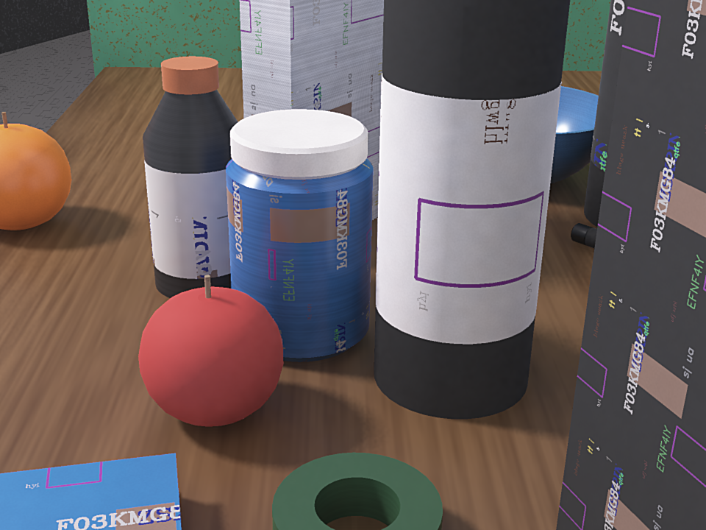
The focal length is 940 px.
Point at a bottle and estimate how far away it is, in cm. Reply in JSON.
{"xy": [189, 177], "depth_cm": 50.0}
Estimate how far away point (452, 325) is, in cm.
41.2
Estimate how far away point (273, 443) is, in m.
0.414
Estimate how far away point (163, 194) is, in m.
0.508
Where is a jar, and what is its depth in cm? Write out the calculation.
Location: (303, 226)
Endpoints: (299, 110), (299, 361)
Size in pixels = 361 − 110 = 251 px
Physical size ≈ 12.6 cm
Depth = focal length × physical size ÷ size in pixels = 940 × 12.6 ÷ 251 = 47.2 cm
